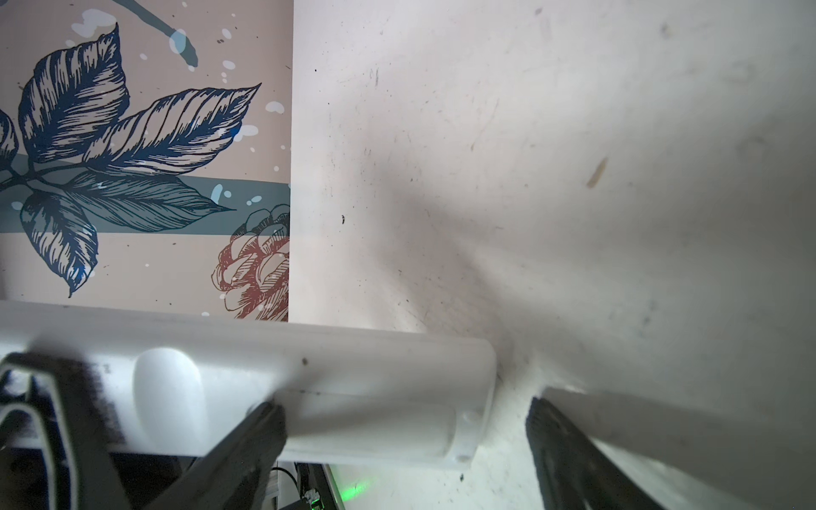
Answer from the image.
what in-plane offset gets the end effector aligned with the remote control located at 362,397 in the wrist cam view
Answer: 1.4 cm left, then 0.3 cm up
